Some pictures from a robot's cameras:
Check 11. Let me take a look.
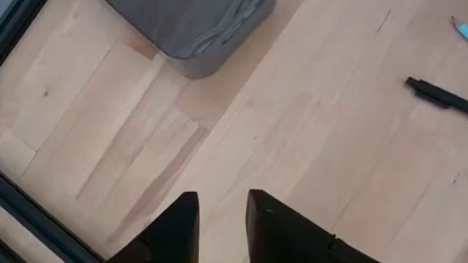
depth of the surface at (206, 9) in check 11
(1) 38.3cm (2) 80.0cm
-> 1
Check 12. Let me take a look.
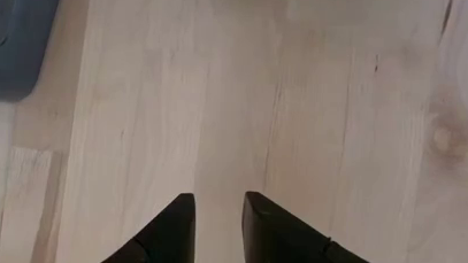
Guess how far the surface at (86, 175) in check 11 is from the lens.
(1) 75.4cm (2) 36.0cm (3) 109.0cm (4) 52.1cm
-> 2
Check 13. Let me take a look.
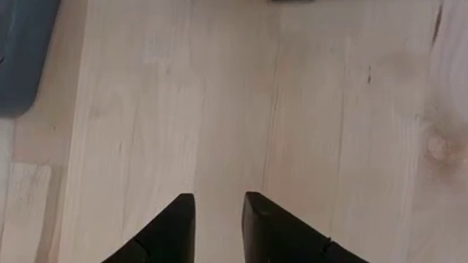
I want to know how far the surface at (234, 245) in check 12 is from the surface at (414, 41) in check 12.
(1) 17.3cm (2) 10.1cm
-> 1
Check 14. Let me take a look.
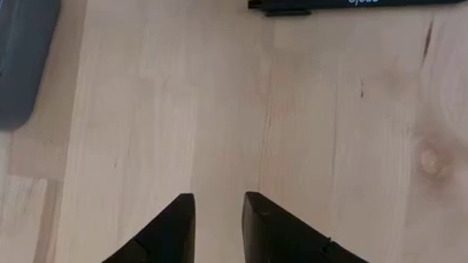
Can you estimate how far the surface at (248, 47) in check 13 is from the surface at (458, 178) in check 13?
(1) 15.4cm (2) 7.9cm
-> 1
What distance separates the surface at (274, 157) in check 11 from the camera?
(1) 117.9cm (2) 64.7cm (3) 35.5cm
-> 3
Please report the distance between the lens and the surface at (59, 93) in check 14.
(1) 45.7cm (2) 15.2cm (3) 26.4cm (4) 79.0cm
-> 3
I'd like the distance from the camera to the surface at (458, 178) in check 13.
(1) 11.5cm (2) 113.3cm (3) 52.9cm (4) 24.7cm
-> 4
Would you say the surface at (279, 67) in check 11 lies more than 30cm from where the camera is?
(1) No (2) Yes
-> 2
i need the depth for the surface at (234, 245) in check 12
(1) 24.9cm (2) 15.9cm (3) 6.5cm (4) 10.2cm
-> 1
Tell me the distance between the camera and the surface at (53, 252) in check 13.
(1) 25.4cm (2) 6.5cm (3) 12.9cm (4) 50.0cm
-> 1
